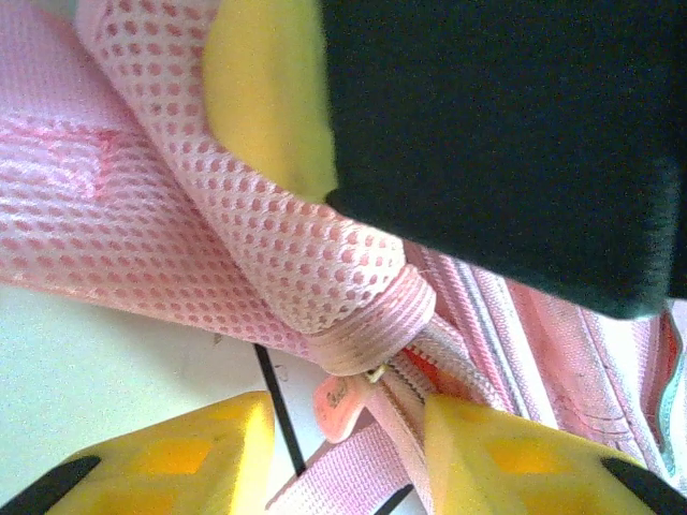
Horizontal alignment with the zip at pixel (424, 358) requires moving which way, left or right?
right
